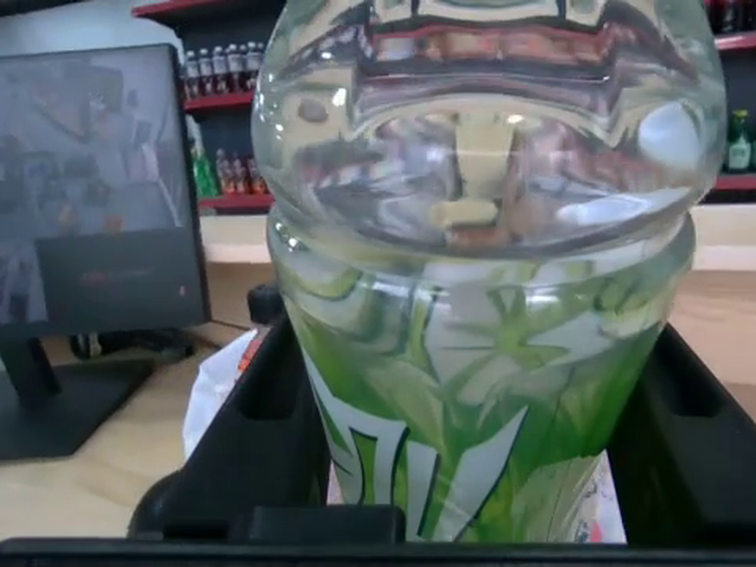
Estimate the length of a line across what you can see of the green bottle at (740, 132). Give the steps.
Actual size ≈ 19.4 cm
Edges: (737, 173), (743, 110)
Size in the image = √((743 − 737)² + (173 − 110)²) = 63 px
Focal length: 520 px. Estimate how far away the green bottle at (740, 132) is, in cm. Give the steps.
Depth = focal length × actual size / size in the image = 520 × 19.4 / 63 = 160.1 cm
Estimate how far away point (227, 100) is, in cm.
193.0
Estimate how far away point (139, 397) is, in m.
0.61
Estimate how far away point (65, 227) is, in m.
0.52
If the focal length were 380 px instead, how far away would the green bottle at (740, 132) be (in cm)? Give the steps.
Depth = focal length × actual size / size in the image = 380 × 19.4 / 63 = 117.0 cm
